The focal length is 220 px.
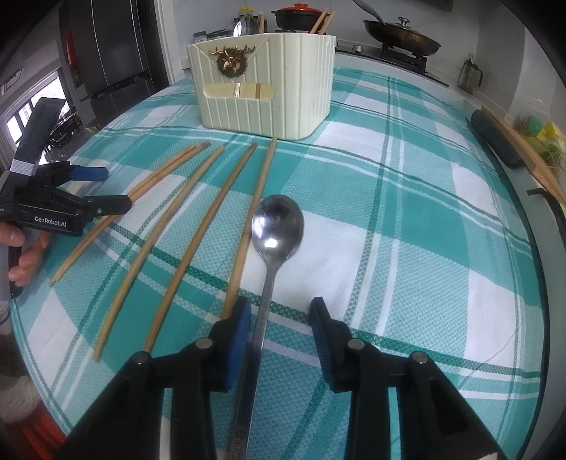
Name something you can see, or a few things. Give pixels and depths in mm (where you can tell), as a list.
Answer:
- metal spoon (276,230): 136 mm
- pan (399,38)

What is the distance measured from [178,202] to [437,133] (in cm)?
40.6

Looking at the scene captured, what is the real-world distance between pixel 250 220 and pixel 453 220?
7.48 inches

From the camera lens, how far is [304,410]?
9.2 cm

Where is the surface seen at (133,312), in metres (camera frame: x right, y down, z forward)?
(-0.101, 0.047, 0.121)

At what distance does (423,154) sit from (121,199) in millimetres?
348

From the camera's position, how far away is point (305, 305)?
127mm

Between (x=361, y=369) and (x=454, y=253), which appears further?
(x=454, y=253)

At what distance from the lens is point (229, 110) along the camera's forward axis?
218mm

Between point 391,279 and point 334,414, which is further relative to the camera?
point 391,279

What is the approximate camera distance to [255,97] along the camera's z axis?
19.3 cm

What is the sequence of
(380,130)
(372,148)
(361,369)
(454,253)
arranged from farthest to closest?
(380,130) → (372,148) → (454,253) → (361,369)

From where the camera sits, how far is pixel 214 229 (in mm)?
159

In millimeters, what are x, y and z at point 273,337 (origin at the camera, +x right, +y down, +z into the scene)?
(-3, 53, 117)

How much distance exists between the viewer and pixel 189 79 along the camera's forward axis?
0.478m

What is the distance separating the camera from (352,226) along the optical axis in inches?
6.24

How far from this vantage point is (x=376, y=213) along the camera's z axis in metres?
0.165

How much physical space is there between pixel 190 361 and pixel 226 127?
0.860 feet
